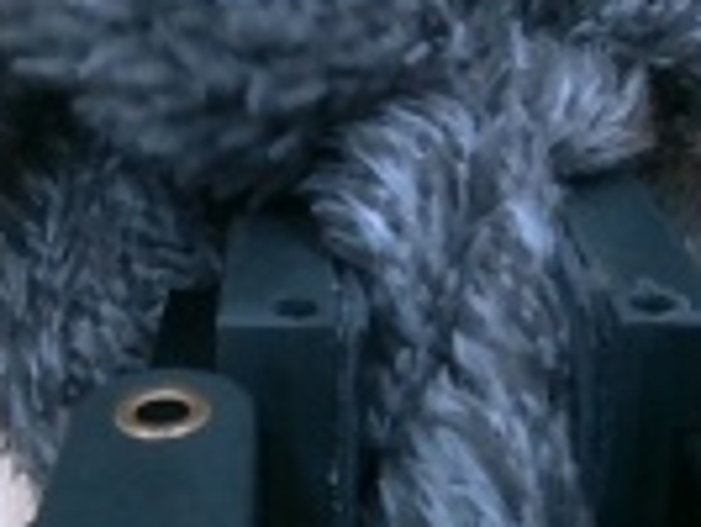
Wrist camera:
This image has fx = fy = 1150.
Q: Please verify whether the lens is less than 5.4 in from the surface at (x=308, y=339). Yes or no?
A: yes
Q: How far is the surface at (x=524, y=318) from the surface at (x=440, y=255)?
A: 0.3 in
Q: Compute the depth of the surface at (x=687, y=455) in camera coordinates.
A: 3.0 in
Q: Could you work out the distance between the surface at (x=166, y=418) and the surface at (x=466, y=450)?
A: 0.8 in
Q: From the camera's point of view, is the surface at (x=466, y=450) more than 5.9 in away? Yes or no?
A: no
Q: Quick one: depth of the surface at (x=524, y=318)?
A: 3.3 in
